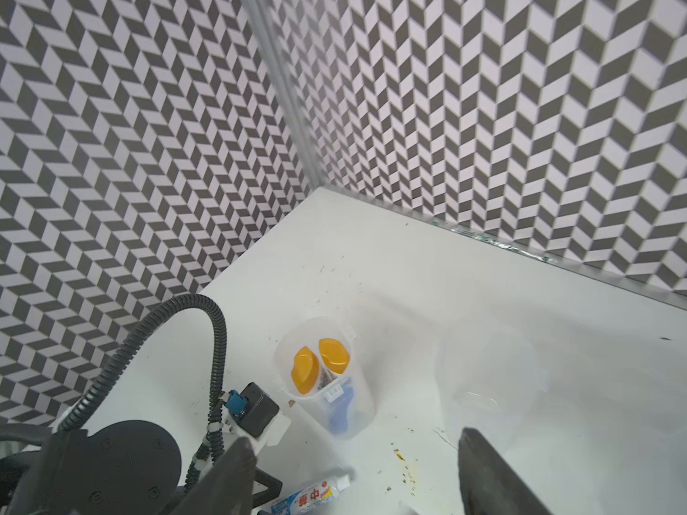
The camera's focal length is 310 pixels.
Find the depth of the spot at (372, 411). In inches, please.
Around 14.1 inches.
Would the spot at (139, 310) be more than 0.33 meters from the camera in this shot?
yes
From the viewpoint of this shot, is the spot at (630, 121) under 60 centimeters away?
yes
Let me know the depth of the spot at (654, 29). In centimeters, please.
Roughly 28.9 centimeters from the viewpoint.
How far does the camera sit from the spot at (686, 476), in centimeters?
27.5 centimeters, roughly.
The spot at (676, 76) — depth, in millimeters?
Maybe 294 millimeters.
